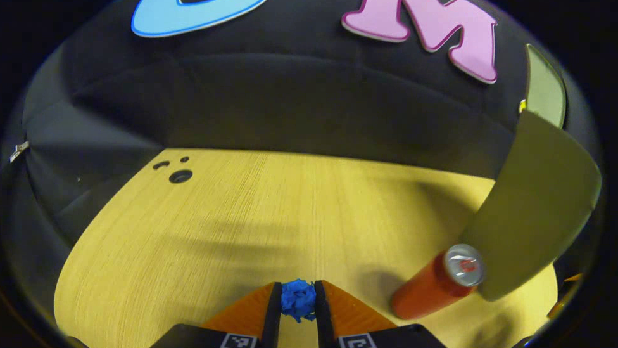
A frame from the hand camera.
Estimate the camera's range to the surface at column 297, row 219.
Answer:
~315 millimetres
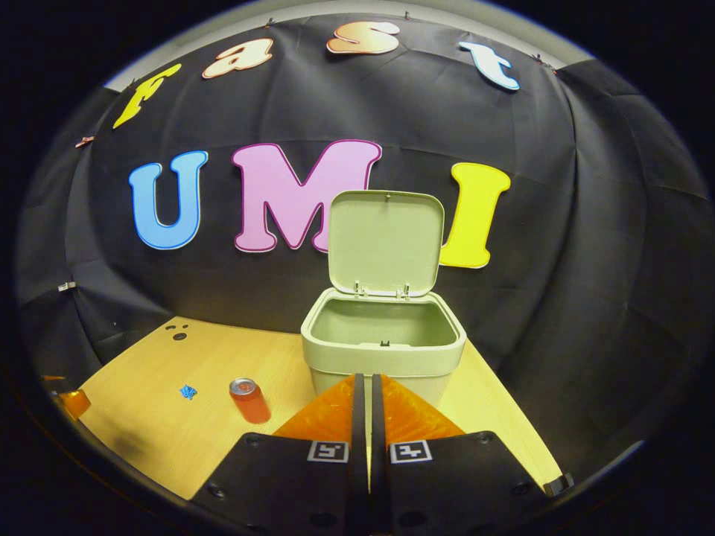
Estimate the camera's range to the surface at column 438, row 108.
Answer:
~419 millimetres
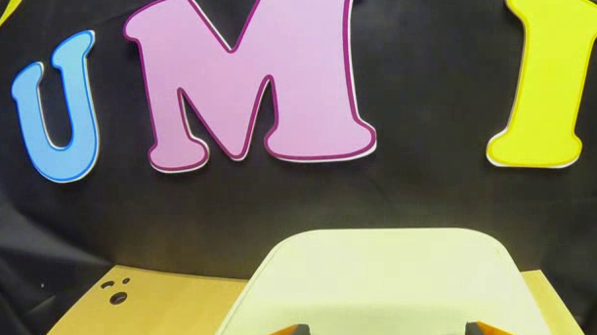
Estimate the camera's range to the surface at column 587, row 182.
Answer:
~328 millimetres
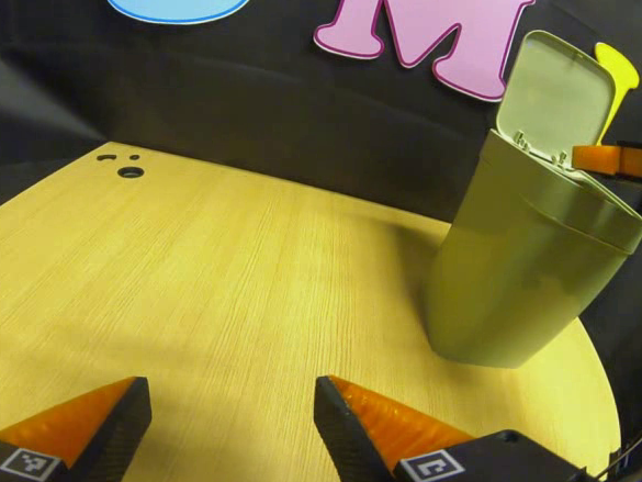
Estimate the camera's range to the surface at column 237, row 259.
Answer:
~496 millimetres
